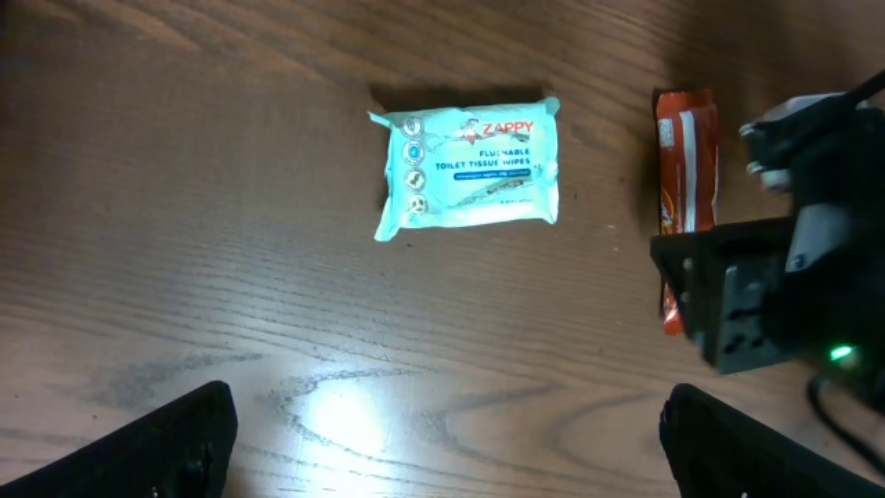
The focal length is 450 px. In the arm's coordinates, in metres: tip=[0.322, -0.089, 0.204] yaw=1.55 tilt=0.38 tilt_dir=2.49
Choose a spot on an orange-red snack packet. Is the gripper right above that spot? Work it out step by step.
Orange-red snack packet: pixel (686, 115)
Spot straight below the gripper: (370, 253)
Offset right in the picture ~ 0.231 m
Offset up in the picture ~ 0.099 m
Picture right, in the arm's axes = (cos(yaw), sin(yaw)) = (cos(1.55), sin(1.55)) = (0.021, 1.000)
Picture up, in the arm's axes = (-sin(yaw), cos(yaw)) = (-1.000, 0.021)
Move = offset right * picture right + offset up * picture up = 0.231 * (0.021, 1.000) + 0.099 * (-1.000, 0.021) = (-0.094, 0.233) m
Goal = tip + move = (0.322, -0.089) + (-0.094, 0.233) = (0.228, 0.144) m
Distance to move = sqrt((-0.094)**2 + 0.233**2) = 0.251 m
Lined up (within 0.02 m)? 0.251 >= 0.02, so no
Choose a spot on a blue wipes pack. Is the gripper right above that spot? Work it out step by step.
Blue wipes pack: pixel (472, 172)
Spot straight below the gripper: (370, 253)
Offset right in the picture ~ 0.060 m
Offset up in the picture ~ 0.054 m
Picture right, in the arm's axes = (cos(yaw), sin(yaw)) = (cos(1.55), sin(1.55)) = (0.021, 1.000)
Picture up, in the arm's axes = (-sin(yaw), cos(yaw)) = (-1.000, 0.021)
Move = offset right * picture right + offset up * picture up = 0.060 * (0.021, 1.000) + 0.054 * (-1.000, 0.021) = (-0.053, 0.061) m
Goal = tip + move = (0.322, -0.089) + (-0.053, 0.061) = (0.269, -0.028) m
Distance to move = sqrt((-0.053)**2 + 0.061**2) = 0.081 m
Lined up (within 0.02 m)? 0.081 >= 0.02, so no
